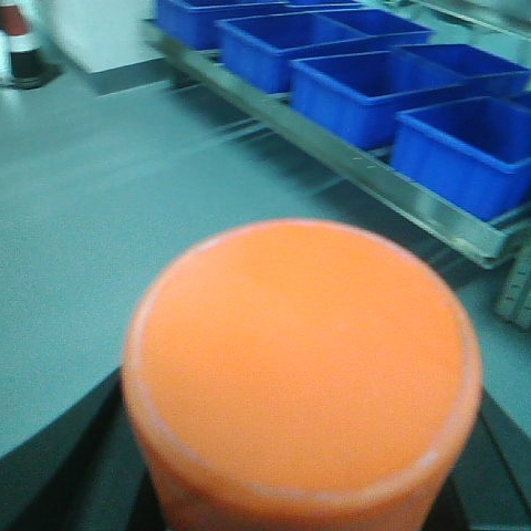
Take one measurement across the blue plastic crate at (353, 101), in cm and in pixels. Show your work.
Real size ≈ 52.1 cm
Edges: (294, 108), (463, 91)
Apparent size = √((463 - 294)² + (108 - 91)²) = 170 px
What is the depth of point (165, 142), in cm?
224.3
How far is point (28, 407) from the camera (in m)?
1.295
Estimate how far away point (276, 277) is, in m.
0.092
